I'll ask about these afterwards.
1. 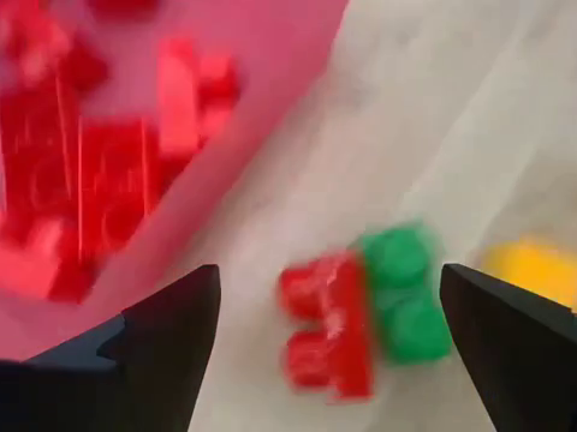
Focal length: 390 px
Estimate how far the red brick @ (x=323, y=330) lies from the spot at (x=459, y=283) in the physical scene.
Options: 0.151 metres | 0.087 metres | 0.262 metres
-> 0.087 metres
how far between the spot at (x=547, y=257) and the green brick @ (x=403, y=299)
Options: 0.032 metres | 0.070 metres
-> 0.070 metres
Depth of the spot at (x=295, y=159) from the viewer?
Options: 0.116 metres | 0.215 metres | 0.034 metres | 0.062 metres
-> 0.215 metres
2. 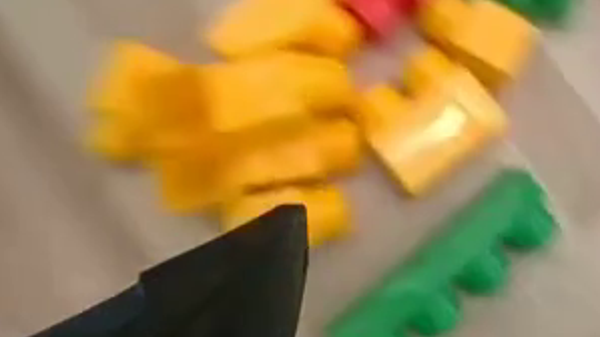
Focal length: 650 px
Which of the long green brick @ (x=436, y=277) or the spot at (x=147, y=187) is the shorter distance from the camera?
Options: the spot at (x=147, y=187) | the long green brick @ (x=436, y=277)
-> the long green brick @ (x=436, y=277)
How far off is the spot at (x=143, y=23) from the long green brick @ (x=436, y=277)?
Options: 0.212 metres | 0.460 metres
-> 0.212 metres
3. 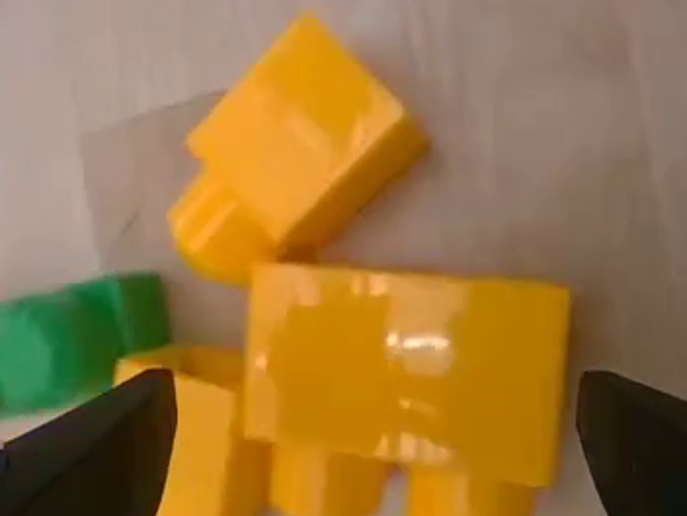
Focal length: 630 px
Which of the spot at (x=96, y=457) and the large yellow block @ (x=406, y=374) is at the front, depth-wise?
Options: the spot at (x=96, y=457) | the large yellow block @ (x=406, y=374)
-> the spot at (x=96, y=457)
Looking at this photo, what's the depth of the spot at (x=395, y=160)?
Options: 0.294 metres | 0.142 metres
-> 0.142 metres
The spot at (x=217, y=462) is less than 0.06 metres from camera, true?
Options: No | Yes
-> No
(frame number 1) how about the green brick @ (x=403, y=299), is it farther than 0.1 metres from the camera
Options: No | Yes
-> Yes
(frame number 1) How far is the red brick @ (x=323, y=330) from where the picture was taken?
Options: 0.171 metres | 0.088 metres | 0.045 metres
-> 0.171 metres
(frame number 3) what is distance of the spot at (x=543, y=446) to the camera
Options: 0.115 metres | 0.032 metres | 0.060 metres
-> 0.115 metres
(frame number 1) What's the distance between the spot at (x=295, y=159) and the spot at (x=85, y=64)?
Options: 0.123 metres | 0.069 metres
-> 0.123 metres
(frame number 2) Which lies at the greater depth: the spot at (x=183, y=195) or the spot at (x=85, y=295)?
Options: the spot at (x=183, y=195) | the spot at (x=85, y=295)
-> the spot at (x=85, y=295)
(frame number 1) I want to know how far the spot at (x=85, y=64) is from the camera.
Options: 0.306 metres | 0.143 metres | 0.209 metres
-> 0.209 metres
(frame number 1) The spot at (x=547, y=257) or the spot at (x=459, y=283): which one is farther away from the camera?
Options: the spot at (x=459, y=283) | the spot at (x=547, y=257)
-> the spot at (x=547, y=257)
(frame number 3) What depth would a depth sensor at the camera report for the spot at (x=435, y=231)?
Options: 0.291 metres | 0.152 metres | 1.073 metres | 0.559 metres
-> 0.152 metres
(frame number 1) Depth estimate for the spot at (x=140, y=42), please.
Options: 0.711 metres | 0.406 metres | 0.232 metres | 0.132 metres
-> 0.232 metres
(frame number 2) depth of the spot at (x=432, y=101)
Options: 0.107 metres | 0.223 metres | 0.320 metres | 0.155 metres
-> 0.320 metres
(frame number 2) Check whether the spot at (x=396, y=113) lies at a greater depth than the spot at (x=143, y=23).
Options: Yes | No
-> No
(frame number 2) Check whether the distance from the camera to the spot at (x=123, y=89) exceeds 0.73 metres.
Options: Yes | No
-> No
